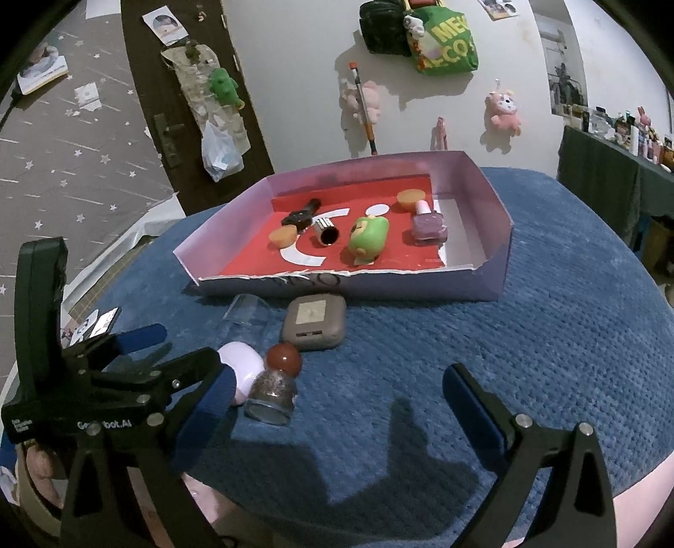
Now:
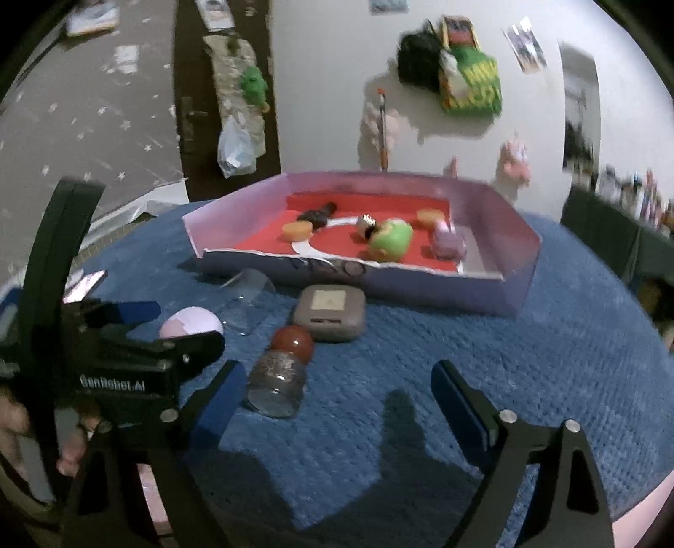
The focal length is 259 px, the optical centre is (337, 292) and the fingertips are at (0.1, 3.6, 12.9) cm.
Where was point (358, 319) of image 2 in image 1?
[338, 326]
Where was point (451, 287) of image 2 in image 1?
[426, 281]
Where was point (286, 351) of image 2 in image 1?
[276, 369]
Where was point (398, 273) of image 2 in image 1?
[370, 277]
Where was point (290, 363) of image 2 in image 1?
[279, 380]
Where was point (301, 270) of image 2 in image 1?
[285, 286]
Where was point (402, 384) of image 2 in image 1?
[383, 384]
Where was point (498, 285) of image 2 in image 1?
[471, 273]
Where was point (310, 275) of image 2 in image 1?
[294, 288]
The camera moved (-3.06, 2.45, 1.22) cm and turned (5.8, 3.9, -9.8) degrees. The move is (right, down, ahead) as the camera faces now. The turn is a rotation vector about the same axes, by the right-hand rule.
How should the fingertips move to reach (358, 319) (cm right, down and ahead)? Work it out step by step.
In image 1: (338, 326)
Lens distortion: small
Without the rotation = (338, 326) rotated by (-5.8, -3.9, 9.8) degrees = (312, 351)
Parallax in x = 312 − 358 = -46 px
Pixels from centre = 312 − 337 = -25 px
Depth = (focal length × move right − pixels from centre × move ahead) ÷ parallax = (259 × (-3.06) − (-25) × 1.22) ÷ (-46) = (-792.54 − (-30.5)) ÷ (-46) = -762.04 ÷ (-46) = 16.6 cm
Right of the camera = (x − centre x) × depth ÷ focal length = (358 − 337) × 16.6 ÷ 259 = 1.3 cm
Down from the camera = (y − centre y) × depth ÷ focal length = (319 − 292) × 16.6 ÷ 259 = 1.7 cm
Offset = (right, down, depth) − fingertips = (1.3, 1.7, 16.6) − (0.1, 3.6, 12.9) = (1.2, -1.9, 3.7) cm
Between the fingers? no
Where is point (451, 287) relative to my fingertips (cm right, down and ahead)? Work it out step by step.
In image 1: (426, 281)
Lens distortion: too large to triangulate
Estimated depth ≈ 16.7 cm
Right of the camera ≈ 7.9 cm
Down from the camera ≈ -0.4 cm
Offset = (right, down, depth) − fingertips = (7.9, -0.4, 16.7) − (0.1, 3.6, 12.9) = (7.8, -4.0, 3.8) cm
Between the fingers? no
